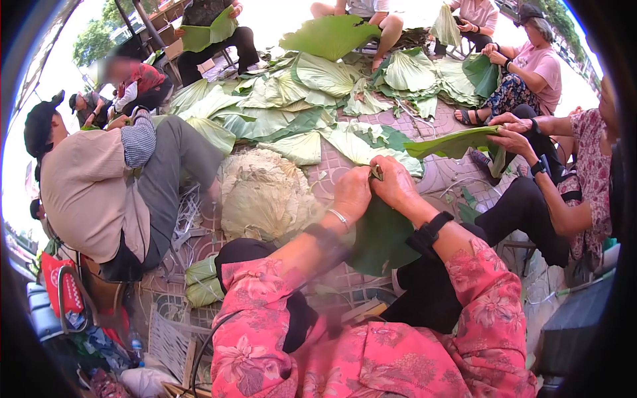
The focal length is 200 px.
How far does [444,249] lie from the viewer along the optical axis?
268 millimetres

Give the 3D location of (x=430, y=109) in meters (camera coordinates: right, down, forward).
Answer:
(0.636, -0.444, 0.915)

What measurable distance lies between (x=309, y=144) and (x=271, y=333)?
816 millimetres

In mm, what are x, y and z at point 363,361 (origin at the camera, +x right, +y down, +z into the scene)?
(70, 236, 203)

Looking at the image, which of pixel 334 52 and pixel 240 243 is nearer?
pixel 240 243

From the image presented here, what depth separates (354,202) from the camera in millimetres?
347

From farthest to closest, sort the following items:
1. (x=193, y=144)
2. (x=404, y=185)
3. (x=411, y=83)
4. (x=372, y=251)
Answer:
(x=411, y=83), (x=193, y=144), (x=372, y=251), (x=404, y=185)

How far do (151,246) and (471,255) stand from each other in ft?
2.490

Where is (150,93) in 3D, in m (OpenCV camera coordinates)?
(-1.241, -0.746, 1.044)

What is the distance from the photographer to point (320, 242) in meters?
0.321

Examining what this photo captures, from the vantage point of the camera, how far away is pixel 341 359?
20.0cm

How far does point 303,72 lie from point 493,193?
1.117m

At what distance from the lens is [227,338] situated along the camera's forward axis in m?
0.177

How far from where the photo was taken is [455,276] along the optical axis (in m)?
0.250

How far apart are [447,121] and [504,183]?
1.485ft

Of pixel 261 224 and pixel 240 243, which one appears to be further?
pixel 261 224

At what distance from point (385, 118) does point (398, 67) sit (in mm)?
367

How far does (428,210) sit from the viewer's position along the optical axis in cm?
30.3

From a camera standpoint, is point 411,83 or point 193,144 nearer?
point 193,144

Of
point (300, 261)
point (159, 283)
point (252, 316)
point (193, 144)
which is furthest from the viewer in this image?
point (159, 283)

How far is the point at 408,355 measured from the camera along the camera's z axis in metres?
0.189

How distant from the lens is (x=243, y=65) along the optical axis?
1261 millimetres

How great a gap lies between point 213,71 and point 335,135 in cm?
149.1
